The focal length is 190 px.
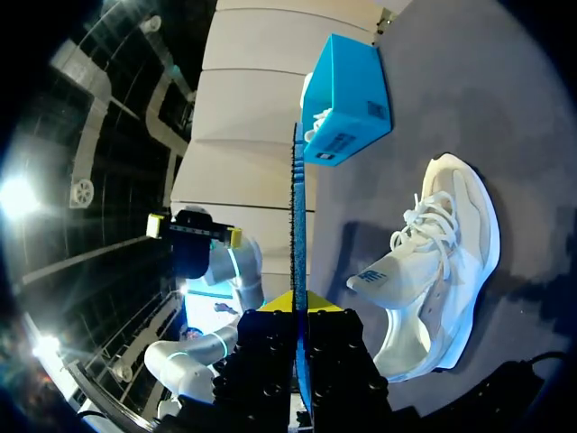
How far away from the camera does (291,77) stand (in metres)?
1.538

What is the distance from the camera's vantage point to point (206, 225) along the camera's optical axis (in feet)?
0.916

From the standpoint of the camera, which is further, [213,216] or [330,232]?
[213,216]

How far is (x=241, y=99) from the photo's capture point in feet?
5.132

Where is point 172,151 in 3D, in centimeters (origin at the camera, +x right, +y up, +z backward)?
(-344.0, 190.1, -398.5)

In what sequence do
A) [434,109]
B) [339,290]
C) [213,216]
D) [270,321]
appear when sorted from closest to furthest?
[270,321] → [434,109] → [339,290] → [213,216]

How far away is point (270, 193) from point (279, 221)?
258 mm

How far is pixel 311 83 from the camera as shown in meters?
0.561

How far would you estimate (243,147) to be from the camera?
5.697ft

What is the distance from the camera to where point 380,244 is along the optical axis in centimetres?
38.7

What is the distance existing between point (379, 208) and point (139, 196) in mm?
4708

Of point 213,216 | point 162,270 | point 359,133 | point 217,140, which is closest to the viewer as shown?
point 359,133

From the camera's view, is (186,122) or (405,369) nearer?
(405,369)

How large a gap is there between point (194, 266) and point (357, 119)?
40.8cm

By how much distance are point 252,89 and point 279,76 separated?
0.313 metres

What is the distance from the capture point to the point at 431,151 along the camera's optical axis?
0.791 feet

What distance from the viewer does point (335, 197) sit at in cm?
66.2

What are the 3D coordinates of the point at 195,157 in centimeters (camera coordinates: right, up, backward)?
(-105.3, 64.3, -160.3)

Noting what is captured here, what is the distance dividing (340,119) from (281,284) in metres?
1.855

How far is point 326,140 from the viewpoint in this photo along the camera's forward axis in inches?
18.03

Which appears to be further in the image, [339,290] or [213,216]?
[213,216]

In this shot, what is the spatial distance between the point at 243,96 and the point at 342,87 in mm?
1719

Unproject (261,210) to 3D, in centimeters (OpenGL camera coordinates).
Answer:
(-33.1, 9.6, -158.7)
